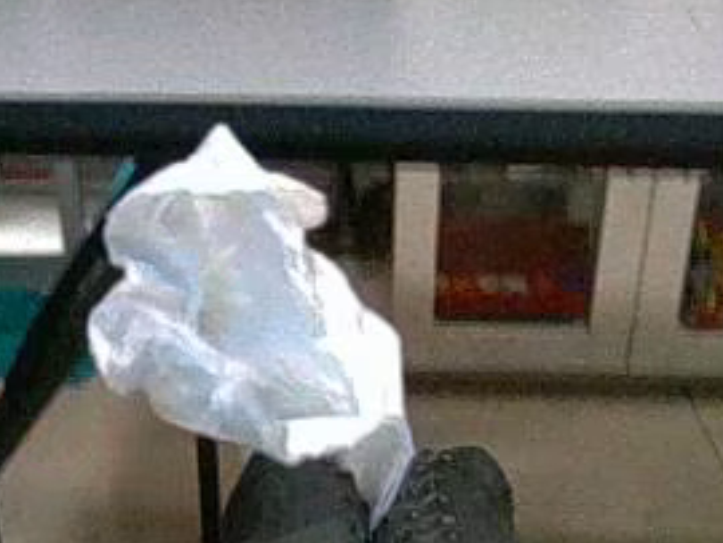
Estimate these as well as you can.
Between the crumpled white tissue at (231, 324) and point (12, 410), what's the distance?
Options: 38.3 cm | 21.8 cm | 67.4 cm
67.4 cm
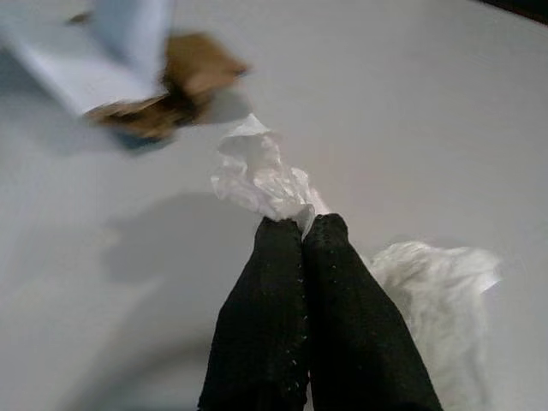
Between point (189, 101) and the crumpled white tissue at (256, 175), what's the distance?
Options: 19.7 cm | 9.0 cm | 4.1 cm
9.0 cm
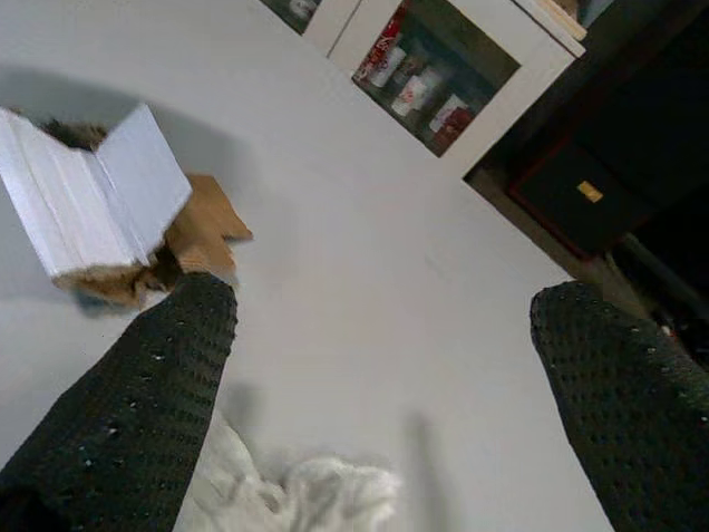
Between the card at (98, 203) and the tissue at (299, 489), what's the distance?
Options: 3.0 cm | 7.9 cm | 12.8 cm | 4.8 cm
12.8 cm
